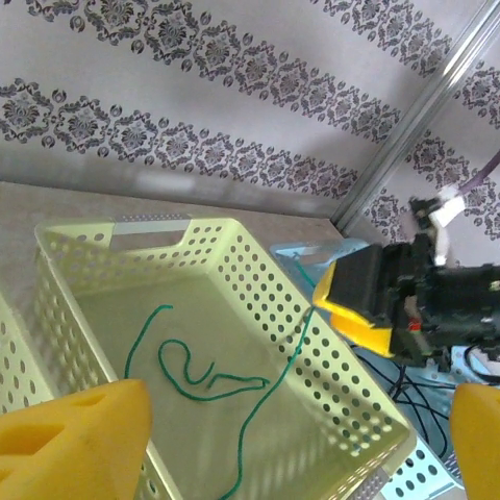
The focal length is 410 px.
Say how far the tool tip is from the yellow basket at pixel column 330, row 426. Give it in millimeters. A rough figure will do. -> 335
